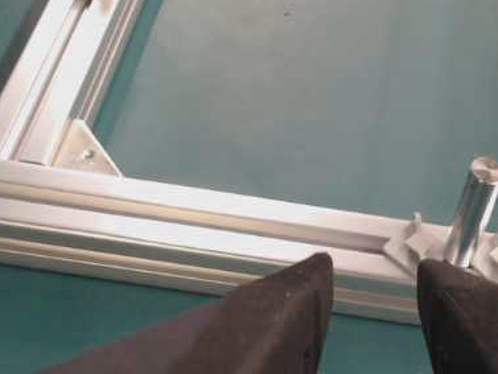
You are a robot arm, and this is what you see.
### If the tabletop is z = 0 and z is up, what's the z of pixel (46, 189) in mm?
approximately 24 mm

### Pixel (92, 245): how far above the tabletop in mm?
approximately 16 mm

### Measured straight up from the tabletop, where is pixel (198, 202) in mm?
approximately 23 mm

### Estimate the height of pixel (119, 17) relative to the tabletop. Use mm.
approximately 19 mm

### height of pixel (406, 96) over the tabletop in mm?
approximately 0 mm

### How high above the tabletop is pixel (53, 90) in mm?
approximately 24 mm

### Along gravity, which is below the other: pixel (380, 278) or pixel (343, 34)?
pixel (343, 34)

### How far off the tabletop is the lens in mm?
approximately 292 mm

